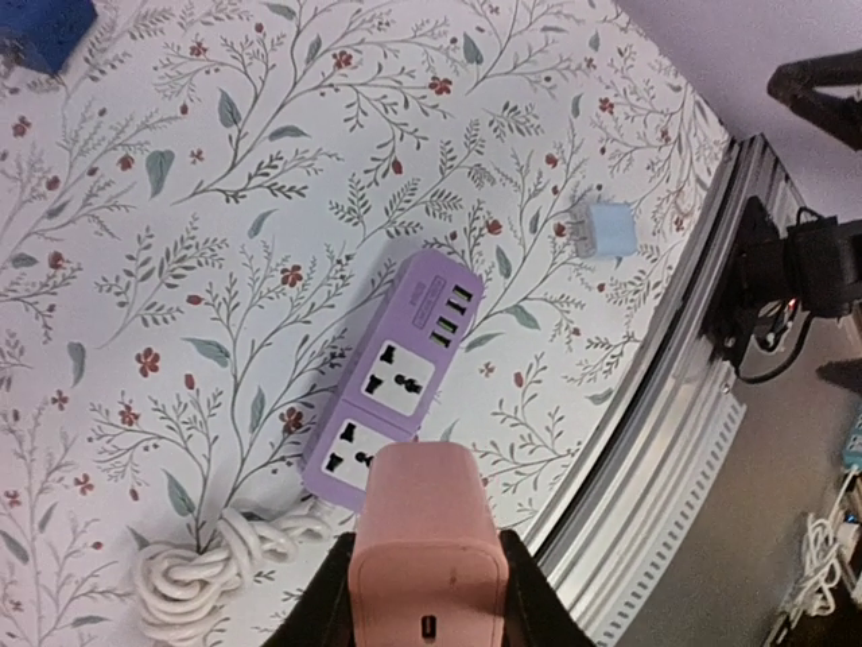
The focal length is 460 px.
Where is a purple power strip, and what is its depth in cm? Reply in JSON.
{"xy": [402, 357], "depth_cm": 26.0}
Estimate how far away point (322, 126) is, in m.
0.286
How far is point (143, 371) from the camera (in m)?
0.241
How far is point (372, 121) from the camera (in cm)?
29.8
